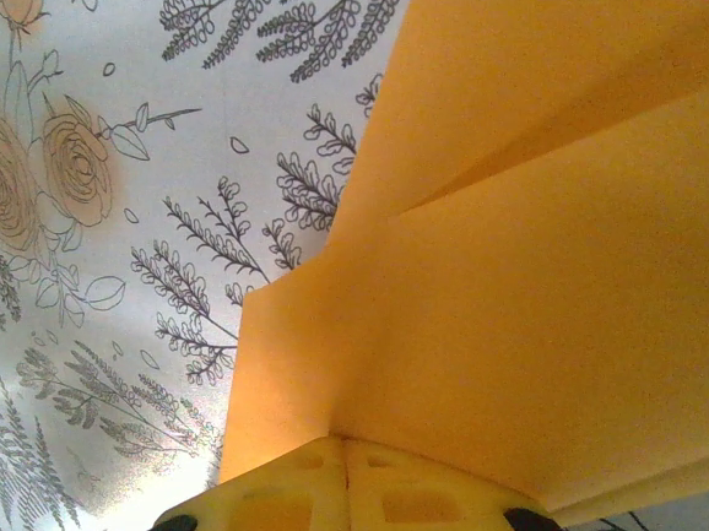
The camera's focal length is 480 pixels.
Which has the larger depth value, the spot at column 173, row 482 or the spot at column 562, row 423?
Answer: the spot at column 173, row 482
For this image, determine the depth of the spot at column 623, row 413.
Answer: 6.2cm
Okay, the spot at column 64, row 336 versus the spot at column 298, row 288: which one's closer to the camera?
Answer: the spot at column 298, row 288
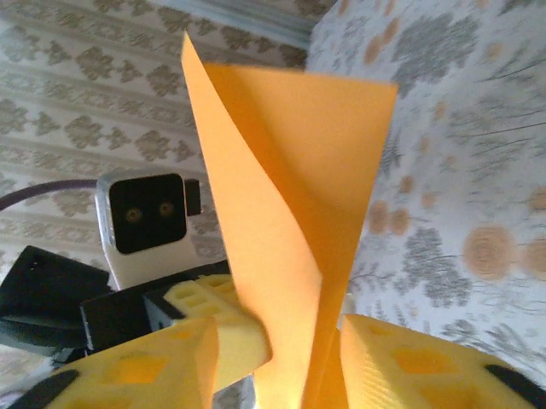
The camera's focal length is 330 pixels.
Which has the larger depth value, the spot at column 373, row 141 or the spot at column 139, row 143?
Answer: the spot at column 139, row 143
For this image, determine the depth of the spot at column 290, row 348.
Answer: 11.9cm
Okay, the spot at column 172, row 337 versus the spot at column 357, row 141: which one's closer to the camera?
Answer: the spot at column 172, row 337
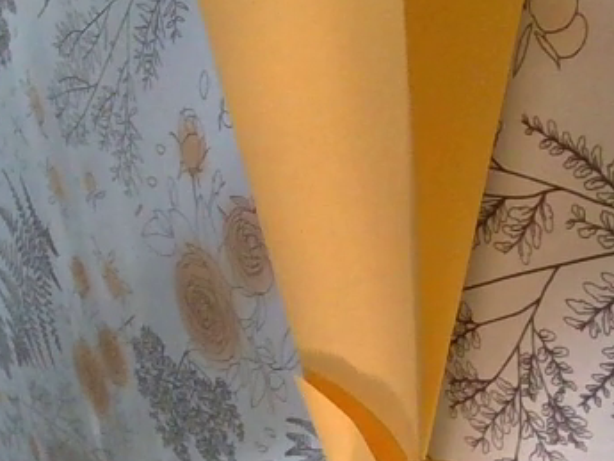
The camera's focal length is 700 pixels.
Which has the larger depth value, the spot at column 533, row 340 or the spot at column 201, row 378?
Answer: the spot at column 201, row 378
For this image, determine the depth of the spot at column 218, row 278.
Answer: 22.8cm
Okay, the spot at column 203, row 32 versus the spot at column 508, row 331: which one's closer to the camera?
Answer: the spot at column 508, row 331
